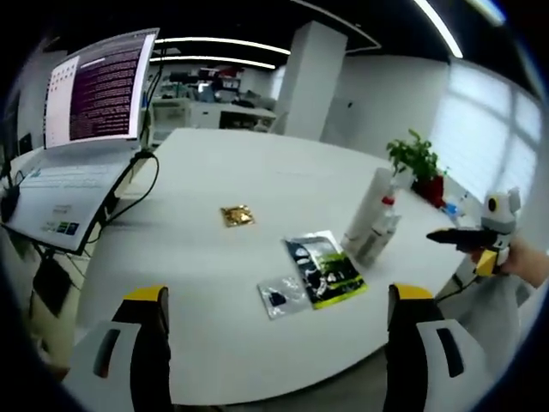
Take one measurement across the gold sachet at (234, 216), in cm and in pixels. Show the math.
Real size ~ 6.3 cm
Edges: (223, 218), (251, 213)
Size in the image = sqrt((251 - 223)**2 + (218 - 213)**2) = 28 px
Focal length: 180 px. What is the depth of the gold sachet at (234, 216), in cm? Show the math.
Distance from the camera = focal length * real size / size in the image = 180 * 6.3 / 28 = 40.5 cm
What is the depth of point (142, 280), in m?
0.203
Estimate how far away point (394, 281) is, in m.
0.306
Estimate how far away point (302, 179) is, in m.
0.620
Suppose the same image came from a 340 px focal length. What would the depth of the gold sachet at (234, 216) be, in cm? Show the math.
Distance from the camera = focal length * real size / size in the image = 340 * 6.3 / 28 = 76.5 cm
